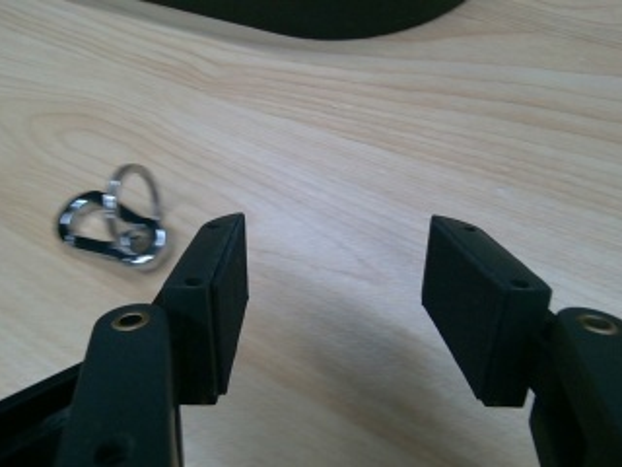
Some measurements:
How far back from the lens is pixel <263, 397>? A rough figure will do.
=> Approximately 0.12 metres.
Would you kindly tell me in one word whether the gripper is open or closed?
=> Open
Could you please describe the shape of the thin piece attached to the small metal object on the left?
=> It is a round ring.
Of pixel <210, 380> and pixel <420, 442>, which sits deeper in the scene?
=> Pixel <420, 442>.
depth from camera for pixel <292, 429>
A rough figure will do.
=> Approximately 0.11 metres.
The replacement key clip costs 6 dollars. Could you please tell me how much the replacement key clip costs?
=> The replacement key clip costs 6 dollars.
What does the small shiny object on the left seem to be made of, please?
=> Shiny metal
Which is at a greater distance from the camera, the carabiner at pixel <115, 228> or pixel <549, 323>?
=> The carabiner at pixel <115, 228>.
